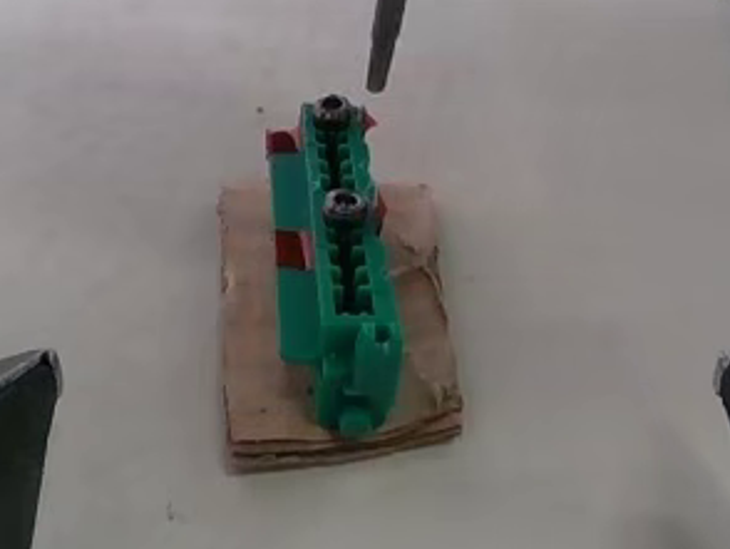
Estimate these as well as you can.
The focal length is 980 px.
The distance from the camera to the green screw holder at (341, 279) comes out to 11.2 centimeters.
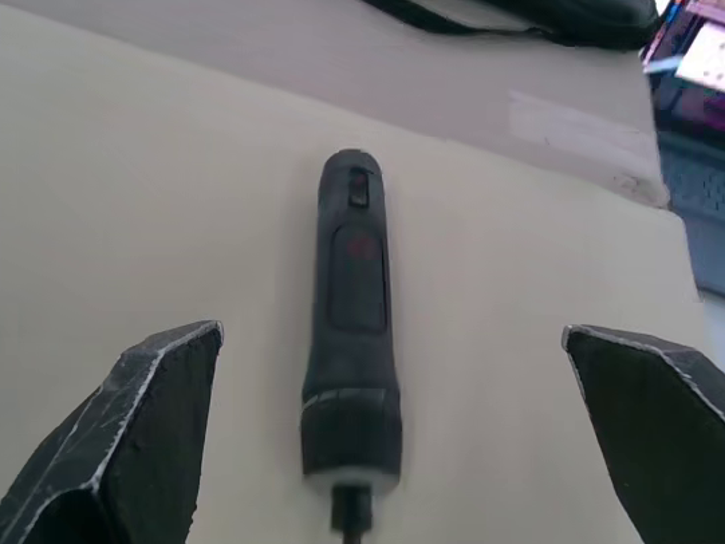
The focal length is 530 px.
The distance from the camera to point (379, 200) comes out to 24.6 centimeters.
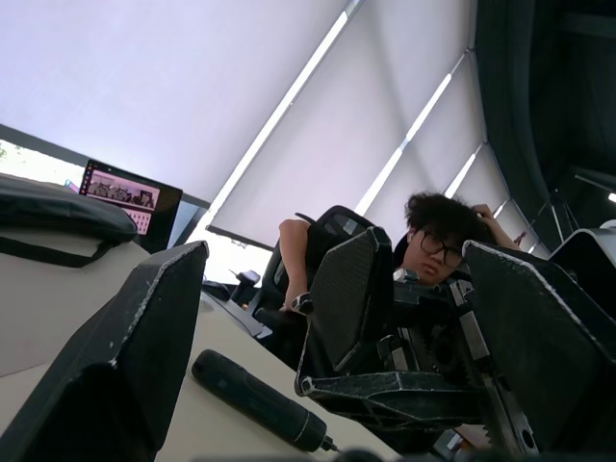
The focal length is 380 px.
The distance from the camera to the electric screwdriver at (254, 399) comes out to 44.6 centimeters.
